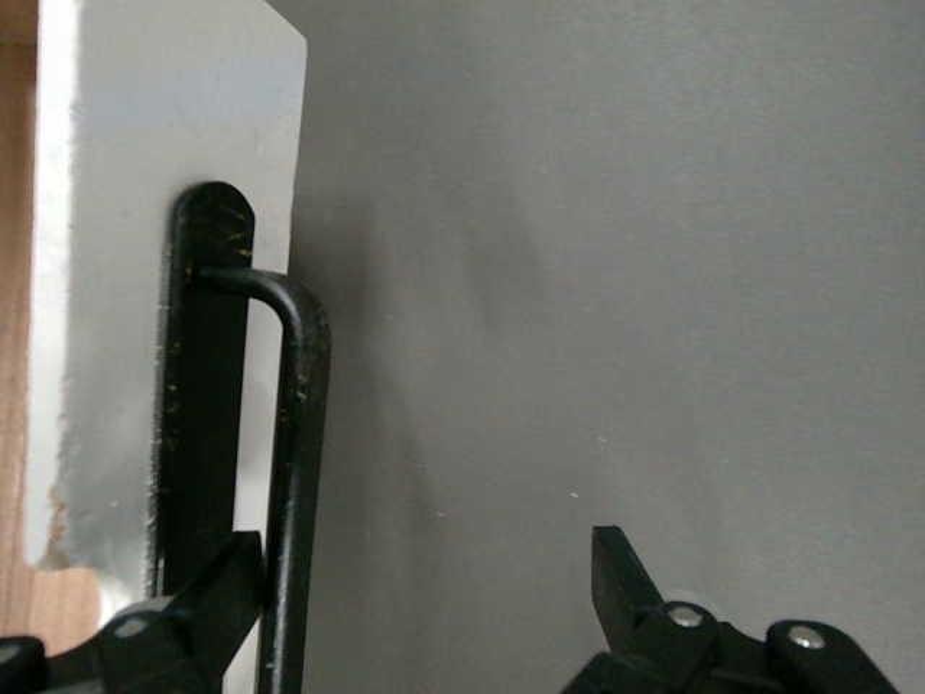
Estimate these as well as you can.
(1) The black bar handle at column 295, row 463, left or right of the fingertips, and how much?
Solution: Left: 0.030 m
